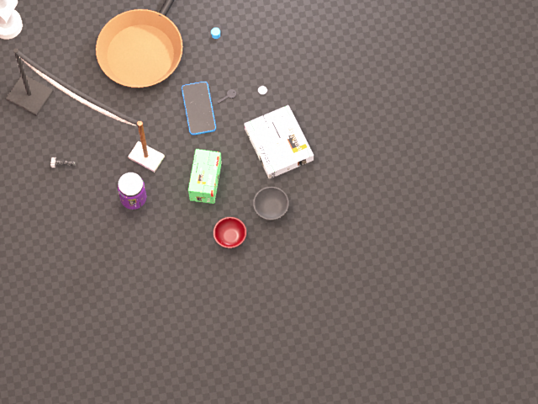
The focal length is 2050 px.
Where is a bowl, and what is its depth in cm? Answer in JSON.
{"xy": [271, 203], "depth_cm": 553.3}
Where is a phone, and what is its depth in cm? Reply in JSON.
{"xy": [198, 108], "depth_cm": 563.9}
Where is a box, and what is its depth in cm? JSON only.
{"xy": [204, 176], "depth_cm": 549.3}
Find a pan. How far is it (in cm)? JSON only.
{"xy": [139, 47], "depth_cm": 571.8}
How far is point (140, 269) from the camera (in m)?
5.474
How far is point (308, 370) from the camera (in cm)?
535.7
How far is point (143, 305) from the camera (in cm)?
543.6
